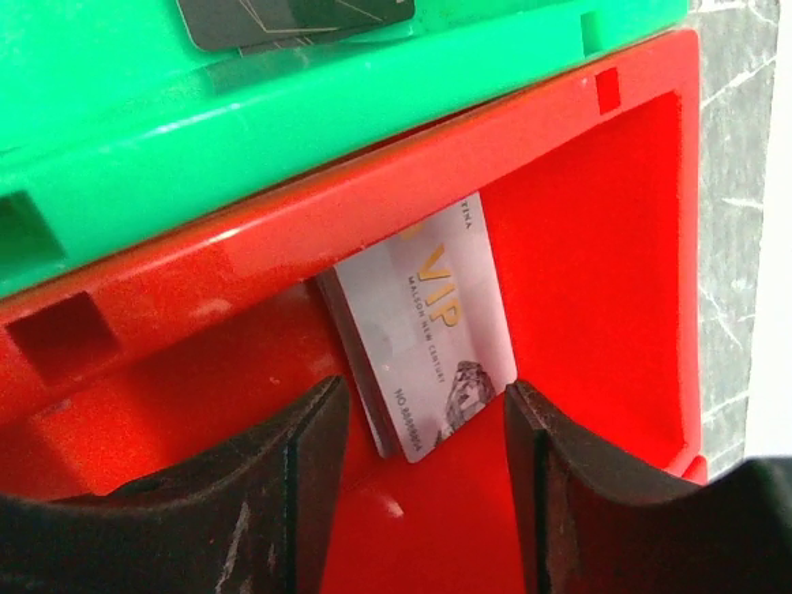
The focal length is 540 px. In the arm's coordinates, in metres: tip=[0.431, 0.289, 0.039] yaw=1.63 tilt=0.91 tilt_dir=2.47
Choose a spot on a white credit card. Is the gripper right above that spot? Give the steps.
White credit card: at (419, 299)
Where the gripper would land: (401, 368)
Gap right in the picture ≈ 0.006 m
Gap up in the picture ≈ 0.021 m
Picture right, in the arm's axes = (cos(yaw), sin(yaw)) = (cos(1.63), sin(1.63)) = (-0.059, 0.998)
Picture up, in the arm's axes = (-sin(yaw), cos(yaw)) = (-0.998, -0.059)
Move = gap right × picture right + gap up × picture up = 0.006 × (-0.059, 0.998) + 0.021 × (-0.998, -0.059) = (-0.021, 0.005) m
Target = tip + move = (0.431, 0.289) + (-0.021, 0.005) = (0.410, 0.294) m
Distance to move = √((-0.021)² + 0.005²) = 0.022 m
Lined up (within 0.02 m)? 0.022 ≥ 0.02, so no
